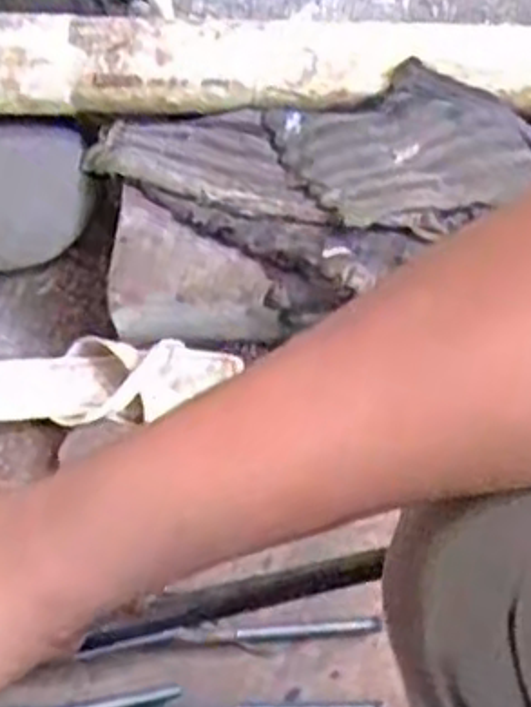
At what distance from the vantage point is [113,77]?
3.337 feet

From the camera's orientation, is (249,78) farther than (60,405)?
Yes

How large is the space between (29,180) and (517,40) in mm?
490

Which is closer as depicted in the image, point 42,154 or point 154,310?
point 154,310

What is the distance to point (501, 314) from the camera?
0.243 metres

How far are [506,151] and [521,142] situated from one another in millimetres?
27

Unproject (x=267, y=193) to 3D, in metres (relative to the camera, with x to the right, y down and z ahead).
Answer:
(0.002, -0.145, 0.947)

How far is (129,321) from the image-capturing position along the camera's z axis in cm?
92.9

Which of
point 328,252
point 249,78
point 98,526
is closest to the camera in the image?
point 98,526

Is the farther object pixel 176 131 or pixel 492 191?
pixel 176 131

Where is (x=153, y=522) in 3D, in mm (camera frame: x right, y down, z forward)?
(-27, 41, 259)

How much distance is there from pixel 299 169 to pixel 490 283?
728mm

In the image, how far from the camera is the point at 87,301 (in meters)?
1.008

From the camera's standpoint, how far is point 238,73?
100.1 cm

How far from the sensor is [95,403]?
2.984 ft

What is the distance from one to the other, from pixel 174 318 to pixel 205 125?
8.35 inches

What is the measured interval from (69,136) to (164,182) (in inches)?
5.89

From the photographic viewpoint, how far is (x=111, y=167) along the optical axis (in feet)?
3.327

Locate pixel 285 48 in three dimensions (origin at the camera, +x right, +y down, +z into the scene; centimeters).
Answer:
(1.9, -29.3, 99.7)

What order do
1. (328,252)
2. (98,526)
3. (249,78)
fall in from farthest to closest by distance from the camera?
(249,78) → (328,252) → (98,526)

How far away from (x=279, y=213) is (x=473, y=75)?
9.21 inches

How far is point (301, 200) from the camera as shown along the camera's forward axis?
931mm

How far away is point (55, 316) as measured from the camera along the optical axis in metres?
1.003
